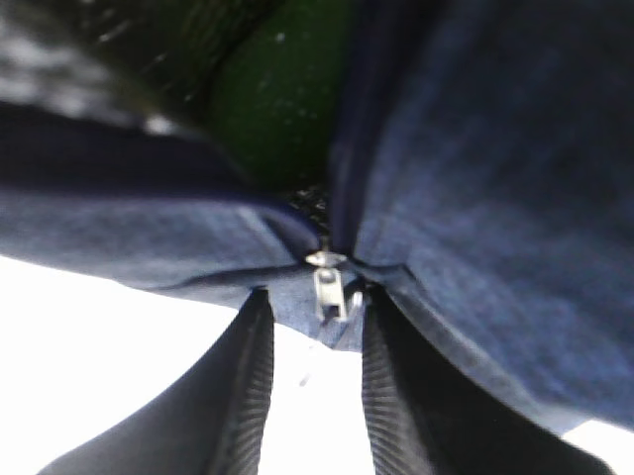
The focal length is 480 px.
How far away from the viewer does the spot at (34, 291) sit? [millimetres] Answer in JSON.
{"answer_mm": 251}
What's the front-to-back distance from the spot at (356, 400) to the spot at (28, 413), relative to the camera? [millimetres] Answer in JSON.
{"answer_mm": 35}
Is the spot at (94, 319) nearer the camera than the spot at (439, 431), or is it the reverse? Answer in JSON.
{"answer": "spot at (439, 431)"}
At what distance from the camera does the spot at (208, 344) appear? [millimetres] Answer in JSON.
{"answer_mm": 214}
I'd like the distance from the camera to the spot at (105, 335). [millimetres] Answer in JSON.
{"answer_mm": 230}
